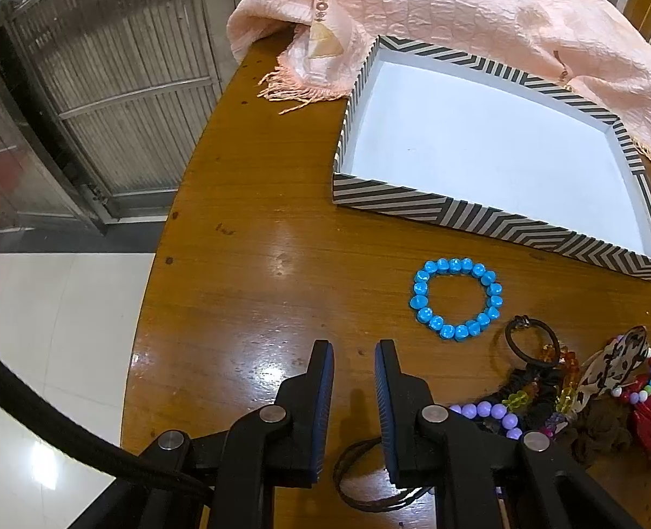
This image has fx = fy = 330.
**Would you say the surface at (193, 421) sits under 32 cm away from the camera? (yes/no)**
Yes.

